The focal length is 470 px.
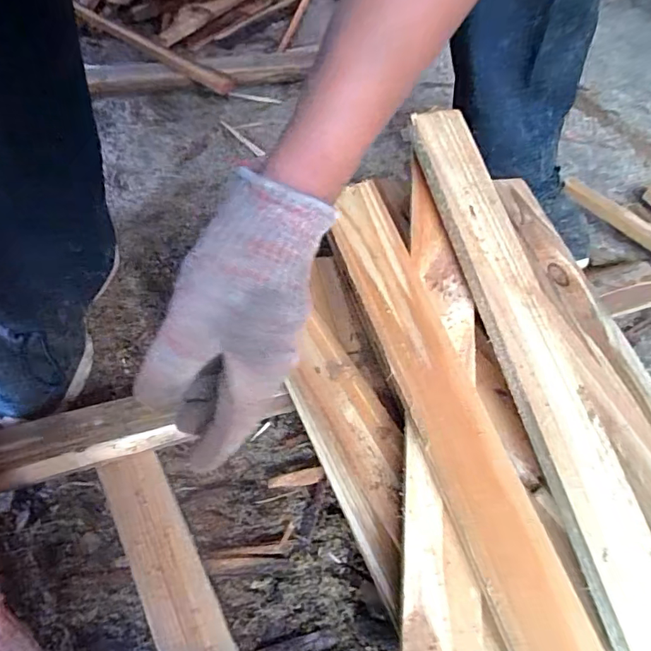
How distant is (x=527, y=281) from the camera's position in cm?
40.0

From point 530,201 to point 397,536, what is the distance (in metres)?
0.410

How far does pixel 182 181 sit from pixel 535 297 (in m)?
0.542

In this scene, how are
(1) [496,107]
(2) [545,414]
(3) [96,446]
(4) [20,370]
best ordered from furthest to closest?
(1) [496,107] > (4) [20,370] > (3) [96,446] > (2) [545,414]

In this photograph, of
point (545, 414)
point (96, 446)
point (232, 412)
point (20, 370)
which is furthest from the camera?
point (20, 370)

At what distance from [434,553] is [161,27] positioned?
1055 mm

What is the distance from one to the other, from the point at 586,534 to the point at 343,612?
191mm

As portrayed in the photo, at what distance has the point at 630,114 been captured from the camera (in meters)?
0.897

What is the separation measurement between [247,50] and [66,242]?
2.451ft

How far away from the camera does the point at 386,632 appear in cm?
35.1

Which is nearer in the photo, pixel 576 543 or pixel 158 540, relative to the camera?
pixel 576 543

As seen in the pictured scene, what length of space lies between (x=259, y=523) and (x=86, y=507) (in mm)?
159

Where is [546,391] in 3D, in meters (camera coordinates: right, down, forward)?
(0.162, 0.052, 0.355)

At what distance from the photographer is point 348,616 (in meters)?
0.357

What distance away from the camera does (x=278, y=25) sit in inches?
41.05

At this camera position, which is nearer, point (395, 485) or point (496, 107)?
point (395, 485)

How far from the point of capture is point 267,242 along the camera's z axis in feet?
0.796

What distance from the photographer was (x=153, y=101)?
831 millimetres

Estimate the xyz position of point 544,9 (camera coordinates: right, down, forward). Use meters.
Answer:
(0.206, -0.296, 0.505)

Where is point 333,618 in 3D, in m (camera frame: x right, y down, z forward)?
(0.005, 0.239, 0.356)

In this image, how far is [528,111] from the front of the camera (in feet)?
1.907

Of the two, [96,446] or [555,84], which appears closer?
[96,446]

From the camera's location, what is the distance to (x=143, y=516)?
378 mm
